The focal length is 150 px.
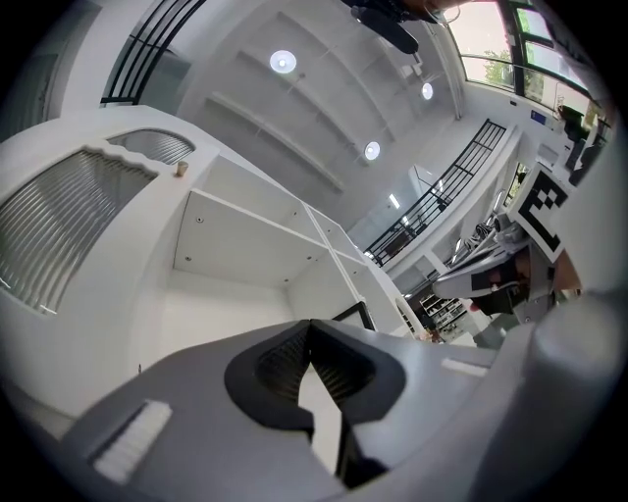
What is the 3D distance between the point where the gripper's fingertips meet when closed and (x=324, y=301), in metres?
0.328

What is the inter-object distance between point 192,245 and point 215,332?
0.215 metres

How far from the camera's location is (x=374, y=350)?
0.062 meters

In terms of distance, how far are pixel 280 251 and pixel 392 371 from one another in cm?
37.7

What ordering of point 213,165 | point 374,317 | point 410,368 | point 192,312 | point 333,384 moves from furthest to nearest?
point 374,317, point 213,165, point 192,312, point 333,384, point 410,368

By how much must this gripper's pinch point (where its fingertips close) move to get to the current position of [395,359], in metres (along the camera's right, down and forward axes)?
(0.029, -0.004, -0.058)

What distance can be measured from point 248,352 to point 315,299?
1.319 ft

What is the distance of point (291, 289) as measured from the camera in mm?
538

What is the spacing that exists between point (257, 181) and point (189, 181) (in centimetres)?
35.7

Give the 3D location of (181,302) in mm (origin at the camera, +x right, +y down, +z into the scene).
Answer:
(-319, 129, 275)

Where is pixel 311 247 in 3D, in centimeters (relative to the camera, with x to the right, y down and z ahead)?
(-0.5, -0.5, 43.3)

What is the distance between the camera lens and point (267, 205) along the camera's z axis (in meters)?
0.613

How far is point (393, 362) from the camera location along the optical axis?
2.00 inches

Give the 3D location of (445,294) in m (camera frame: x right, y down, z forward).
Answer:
(0.154, 0.053, 0.134)

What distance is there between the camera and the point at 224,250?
33.1cm

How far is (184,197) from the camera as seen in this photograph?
0.192 meters

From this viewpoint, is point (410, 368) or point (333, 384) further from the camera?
point (333, 384)

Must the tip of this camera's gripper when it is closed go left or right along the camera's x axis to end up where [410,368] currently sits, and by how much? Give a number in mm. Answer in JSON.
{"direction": "right", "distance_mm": 32}

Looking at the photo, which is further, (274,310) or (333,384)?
(274,310)

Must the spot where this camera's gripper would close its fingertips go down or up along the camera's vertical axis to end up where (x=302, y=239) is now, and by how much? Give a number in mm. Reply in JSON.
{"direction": "up", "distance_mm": 79}

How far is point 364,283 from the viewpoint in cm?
63.8

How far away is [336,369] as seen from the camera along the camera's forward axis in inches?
3.08

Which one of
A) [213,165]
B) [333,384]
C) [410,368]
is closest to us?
[410,368]

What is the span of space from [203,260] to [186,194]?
188 millimetres

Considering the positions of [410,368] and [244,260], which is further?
[244,260]

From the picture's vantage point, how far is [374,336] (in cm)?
7.6

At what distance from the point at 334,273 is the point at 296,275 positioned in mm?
149
